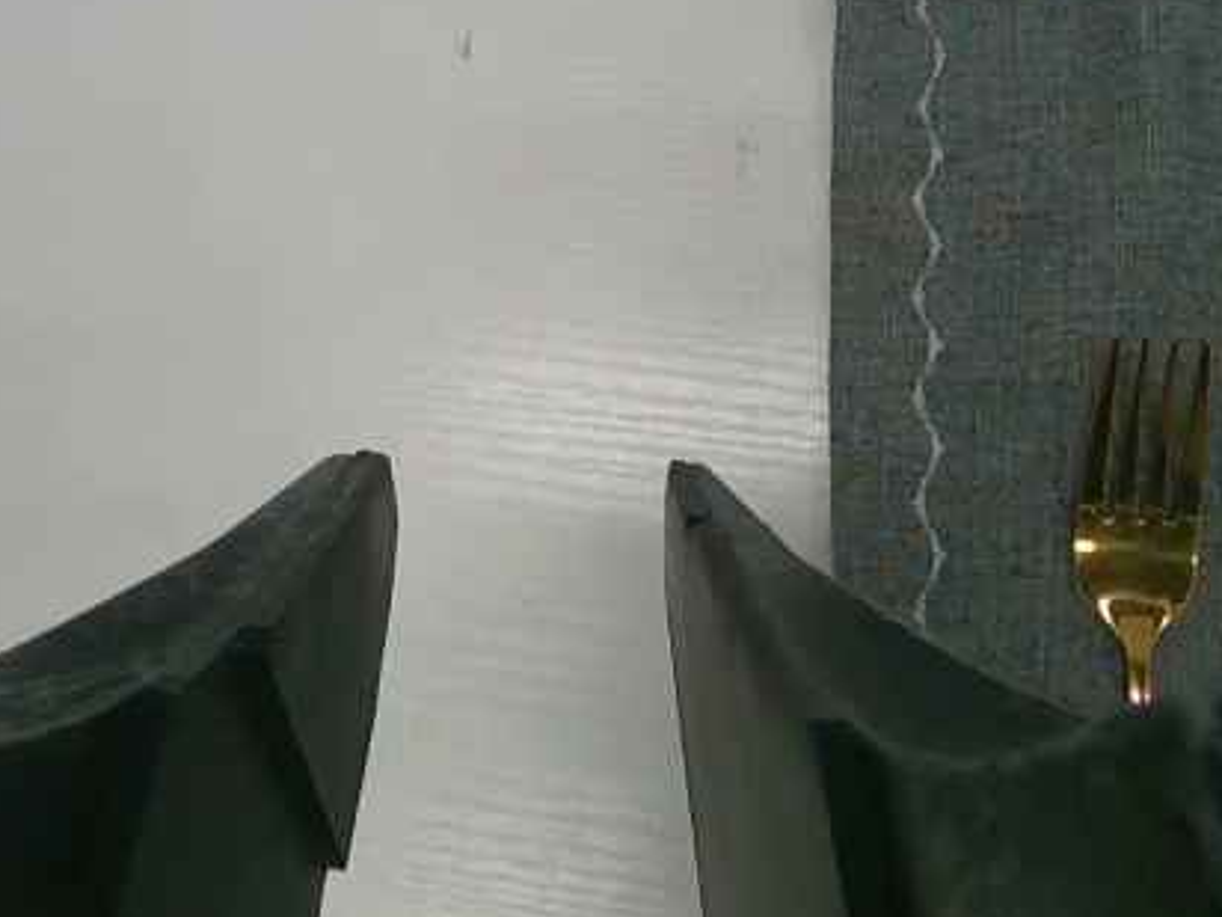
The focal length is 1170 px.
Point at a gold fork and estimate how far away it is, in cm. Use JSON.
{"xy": [1134, 529], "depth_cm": 23.5}
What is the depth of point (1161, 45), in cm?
24.7
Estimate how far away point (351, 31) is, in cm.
28.9
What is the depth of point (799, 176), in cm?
26.2
